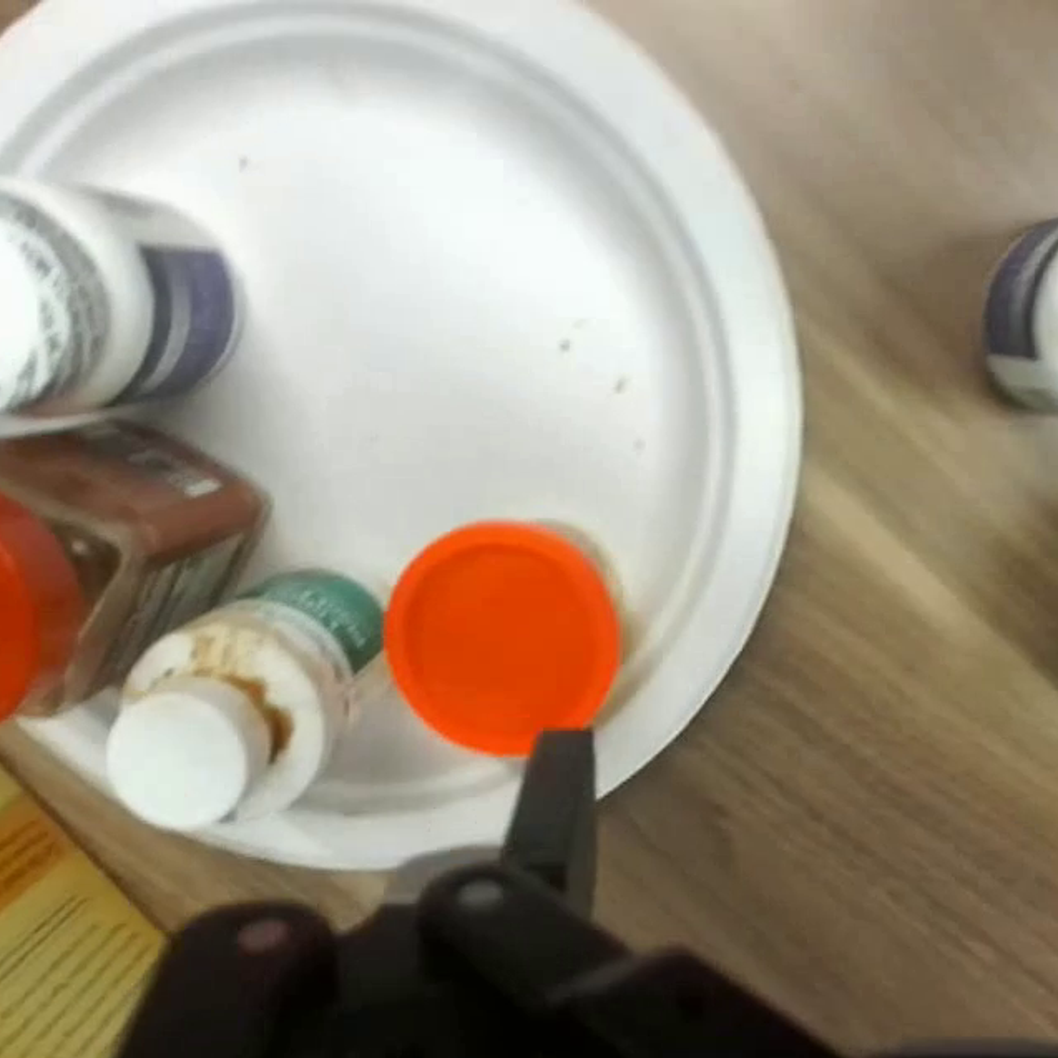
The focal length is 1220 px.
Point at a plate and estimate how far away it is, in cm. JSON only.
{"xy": [515, 359], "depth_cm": 30.2}
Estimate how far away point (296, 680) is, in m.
0.244
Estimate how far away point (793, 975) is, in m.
0.342
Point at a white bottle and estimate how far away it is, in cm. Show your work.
Location: (44, 296)
Edge pixels: (43, 183), (43, 414)
Size in pixels = 414 - 183 = 231 px
Actual size ≈ 4.3 cm
Depth = focal length · actual size / size in pixels = 1220 · 4.3 / 231 = 22.7 cm
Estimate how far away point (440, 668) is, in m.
0.267
